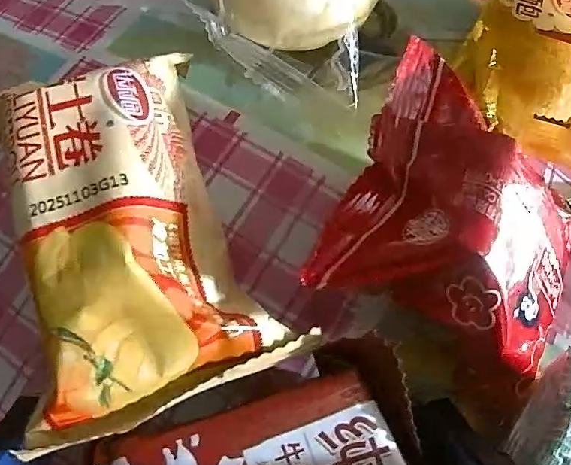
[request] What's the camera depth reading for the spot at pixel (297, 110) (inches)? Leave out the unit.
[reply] 5.8
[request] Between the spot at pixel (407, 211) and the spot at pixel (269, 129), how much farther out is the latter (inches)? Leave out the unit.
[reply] 2.0
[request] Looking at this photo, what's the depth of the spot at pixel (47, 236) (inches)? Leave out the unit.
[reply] 3.2
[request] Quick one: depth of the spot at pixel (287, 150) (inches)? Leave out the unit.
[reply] 5.5
